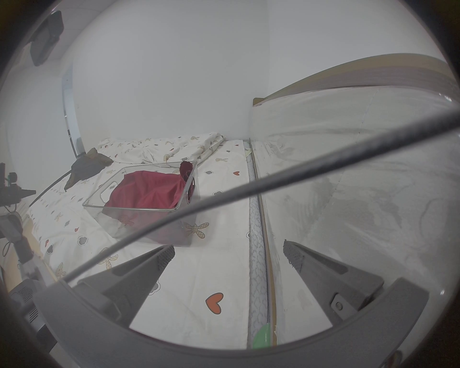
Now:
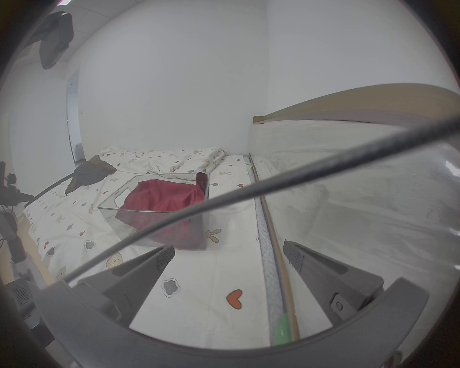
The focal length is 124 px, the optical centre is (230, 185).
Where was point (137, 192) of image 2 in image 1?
[123, 186]
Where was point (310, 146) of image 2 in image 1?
[306, 125]
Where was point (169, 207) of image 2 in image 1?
[154, 200]
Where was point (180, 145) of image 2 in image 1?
[177, 132]
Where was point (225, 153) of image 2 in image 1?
[224, 138]
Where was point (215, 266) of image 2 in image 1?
[198, 265]
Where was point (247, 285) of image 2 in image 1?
[230, 288]
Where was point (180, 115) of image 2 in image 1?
[175, 101]
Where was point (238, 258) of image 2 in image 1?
[224, 256]
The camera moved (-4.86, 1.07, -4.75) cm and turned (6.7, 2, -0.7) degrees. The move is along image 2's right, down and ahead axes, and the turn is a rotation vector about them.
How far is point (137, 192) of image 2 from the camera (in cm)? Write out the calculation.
Match in image 1: (123, 186)
Lens distortion: too large to triangulate
Depth by eye ~ 37.2 cm
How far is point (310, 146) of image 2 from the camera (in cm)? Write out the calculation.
Match in image 1: (306, 125)
Lens distortion: too large to triangulate
Depth by eye ~ 19.3 cm
